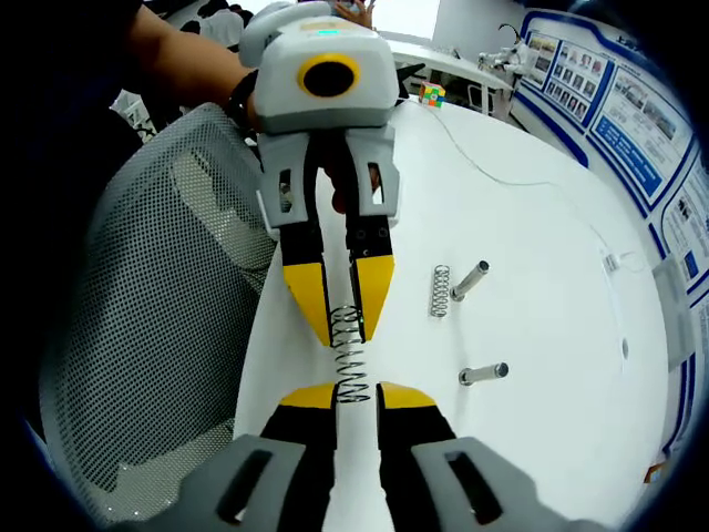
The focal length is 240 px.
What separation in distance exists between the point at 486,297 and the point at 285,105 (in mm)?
245

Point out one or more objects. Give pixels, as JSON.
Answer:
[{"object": "mesh chair", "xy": [167, 278]}, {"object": "spring", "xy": [349, 355]}]

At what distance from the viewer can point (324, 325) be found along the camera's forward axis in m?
0.12

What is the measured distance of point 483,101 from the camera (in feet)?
4.47

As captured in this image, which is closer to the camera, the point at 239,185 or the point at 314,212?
the point at 314,212

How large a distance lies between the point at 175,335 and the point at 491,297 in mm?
310

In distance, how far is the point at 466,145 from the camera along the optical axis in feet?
1.24

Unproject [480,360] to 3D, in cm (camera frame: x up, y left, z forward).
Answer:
(-8.3, -11.6, 19.1)

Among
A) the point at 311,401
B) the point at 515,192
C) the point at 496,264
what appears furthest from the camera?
the point at 515,192

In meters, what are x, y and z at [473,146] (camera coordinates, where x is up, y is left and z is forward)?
(0.259, -0.233, 0.382)

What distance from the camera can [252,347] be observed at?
0.19 meters

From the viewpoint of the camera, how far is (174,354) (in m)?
0.15

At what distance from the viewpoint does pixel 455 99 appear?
1740mm

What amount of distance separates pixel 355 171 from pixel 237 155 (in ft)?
0.51

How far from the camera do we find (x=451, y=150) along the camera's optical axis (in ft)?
1.19

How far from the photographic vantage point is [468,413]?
16.7 centimetres

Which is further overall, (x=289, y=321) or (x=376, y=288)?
(x=289, y=321)

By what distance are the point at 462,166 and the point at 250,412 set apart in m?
0.44
